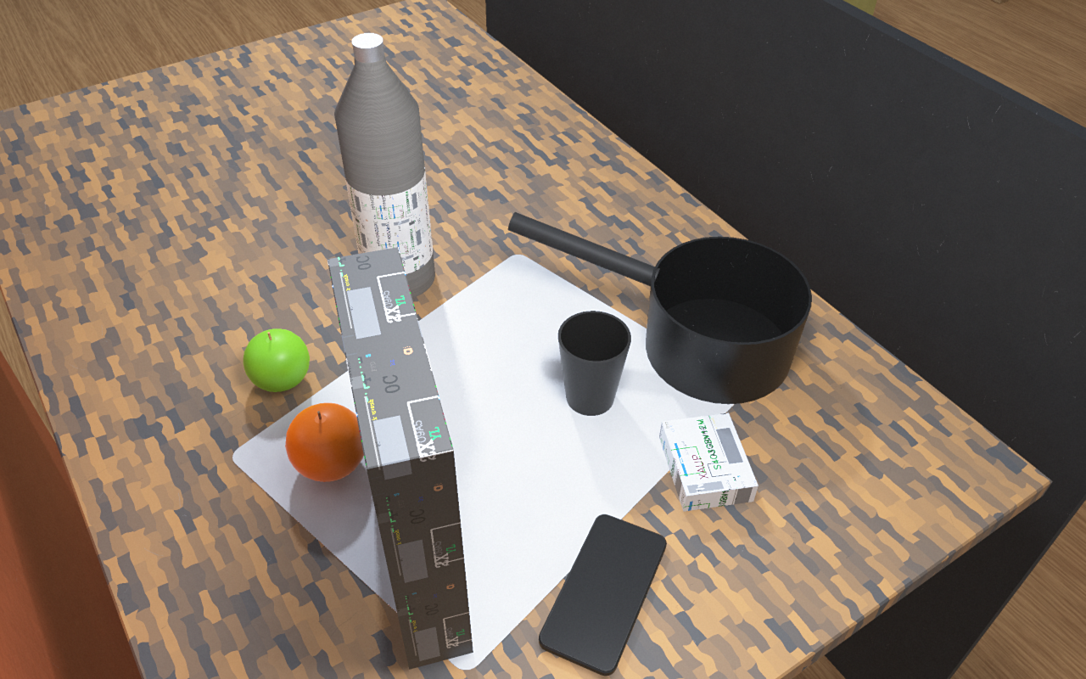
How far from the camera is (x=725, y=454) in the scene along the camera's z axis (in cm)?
90.6

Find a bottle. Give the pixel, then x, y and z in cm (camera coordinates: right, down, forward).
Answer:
(385, 163), at (-16.4, -18.4, 95.8)

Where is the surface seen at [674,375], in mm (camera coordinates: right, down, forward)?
(142, 39, 989)

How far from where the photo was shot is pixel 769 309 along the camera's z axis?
1.066m

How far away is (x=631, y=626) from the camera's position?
0.800 metres

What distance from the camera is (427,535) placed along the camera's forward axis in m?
0.644

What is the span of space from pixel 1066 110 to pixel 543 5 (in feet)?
7.031

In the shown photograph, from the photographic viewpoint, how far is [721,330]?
3.481 feet

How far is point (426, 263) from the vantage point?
3.560 ft

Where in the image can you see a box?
(405, 453)

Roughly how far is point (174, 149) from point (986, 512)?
3.724ft

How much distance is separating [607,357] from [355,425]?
27.5 cm

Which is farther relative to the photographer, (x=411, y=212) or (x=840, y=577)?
(x=411, y=212)

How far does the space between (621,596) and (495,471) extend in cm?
18.4

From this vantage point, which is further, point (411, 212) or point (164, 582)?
point (411, 212)

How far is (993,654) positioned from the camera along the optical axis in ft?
5.407

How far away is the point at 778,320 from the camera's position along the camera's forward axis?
41.71 inches

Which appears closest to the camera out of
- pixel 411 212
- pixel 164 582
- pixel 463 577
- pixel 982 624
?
pixel 463 577

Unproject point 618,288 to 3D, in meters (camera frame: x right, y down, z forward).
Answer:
(0.091, -0.061, 1.116)
